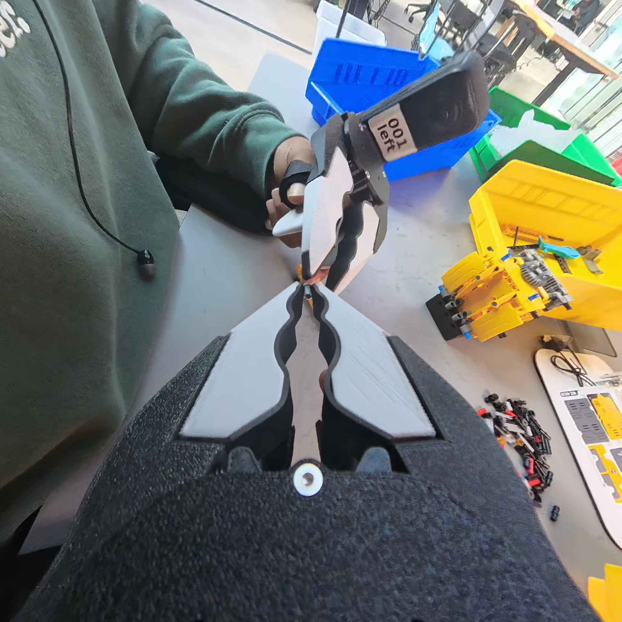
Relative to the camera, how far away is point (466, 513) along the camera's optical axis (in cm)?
4.7

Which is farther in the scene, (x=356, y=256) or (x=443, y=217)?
(x=443, y=217)

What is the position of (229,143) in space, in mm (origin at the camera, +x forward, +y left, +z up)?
(271, 84, 173)

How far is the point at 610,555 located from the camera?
26.8cm

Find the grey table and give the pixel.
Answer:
(229, 269)

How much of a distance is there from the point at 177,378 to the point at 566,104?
6688mm

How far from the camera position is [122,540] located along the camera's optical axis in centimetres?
4.4

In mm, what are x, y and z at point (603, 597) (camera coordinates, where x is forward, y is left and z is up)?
(229, -256, -251)

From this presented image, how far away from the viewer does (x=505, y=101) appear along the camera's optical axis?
60.5 cm

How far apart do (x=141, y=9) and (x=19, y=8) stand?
0.190m

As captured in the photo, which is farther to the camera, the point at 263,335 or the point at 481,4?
the point at 481,4

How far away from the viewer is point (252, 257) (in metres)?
0.298

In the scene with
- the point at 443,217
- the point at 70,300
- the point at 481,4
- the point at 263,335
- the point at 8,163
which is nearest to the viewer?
the point at 263,335

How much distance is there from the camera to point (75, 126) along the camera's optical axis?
15.7 cm

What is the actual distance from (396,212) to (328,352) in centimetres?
38.8

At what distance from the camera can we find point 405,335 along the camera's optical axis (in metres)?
0.316

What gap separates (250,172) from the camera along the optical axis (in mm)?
279

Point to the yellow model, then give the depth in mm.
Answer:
(498,296), 282 mm

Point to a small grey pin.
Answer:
(307, 296)

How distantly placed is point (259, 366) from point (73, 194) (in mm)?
166
